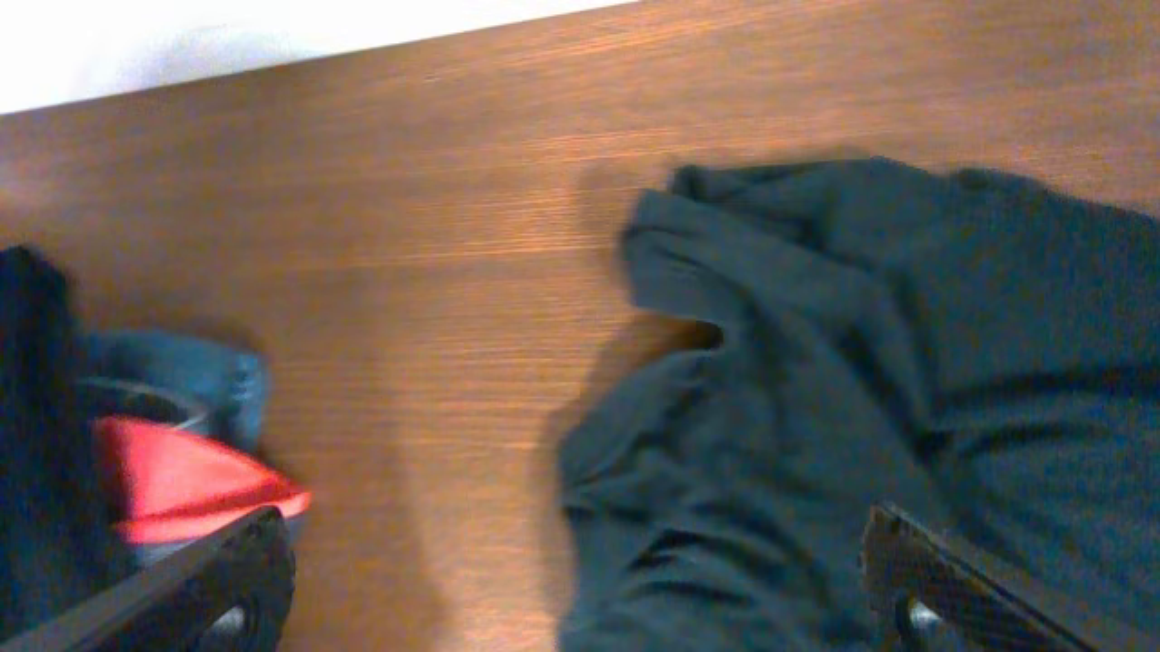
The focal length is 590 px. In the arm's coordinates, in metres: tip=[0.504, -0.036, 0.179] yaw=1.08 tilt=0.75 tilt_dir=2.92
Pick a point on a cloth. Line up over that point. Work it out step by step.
Cloth: at (928, 377)
Spot straight below the gripper: (674, 502)
Gap right in the picture ≈ 0.113 m
Gap up in the picture ≈ 0.054 m
Picture right, in the arm's axes = (cos(yaw), sin(yaw)) = (cos(1.08), sin(1.08)) = (0.471, 0.882)
Picture up, in the arm's axes = (-sin(yaw), cos(yaw)) = (-0.882, 0.471)
Move = gap right × picture right + gap up × picture up = 0.113 × (0.471, 0.882) + 0.054 × (-0.882, 0.471) = (0.006, 0.125) m
Target = tip + move = (0.504, -0.036) + (0.006, 0.125) = (0.510, 0.089) m
Distance to move = √(0.006² + 0.125²) = 0.125 m
Already lined up (within 0.02 m)? 0.125 ≥ 0.02, so no
